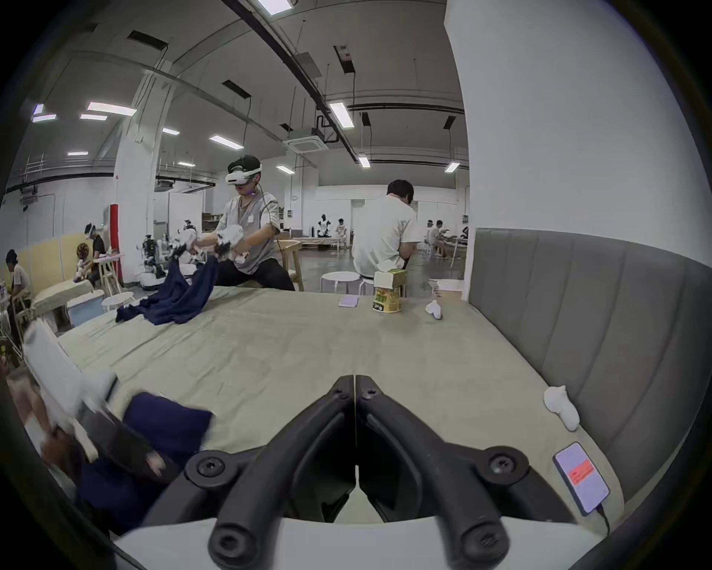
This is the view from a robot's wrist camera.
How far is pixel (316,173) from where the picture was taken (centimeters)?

Looks like 839.4 cm.

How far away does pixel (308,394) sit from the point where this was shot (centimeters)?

I'd estimate 40.2 cm.

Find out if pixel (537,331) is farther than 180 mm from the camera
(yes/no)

yes

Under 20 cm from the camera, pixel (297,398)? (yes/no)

no

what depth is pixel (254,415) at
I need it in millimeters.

The depth is 328 mm.

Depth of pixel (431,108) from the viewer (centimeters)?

Around 344.6 cm.

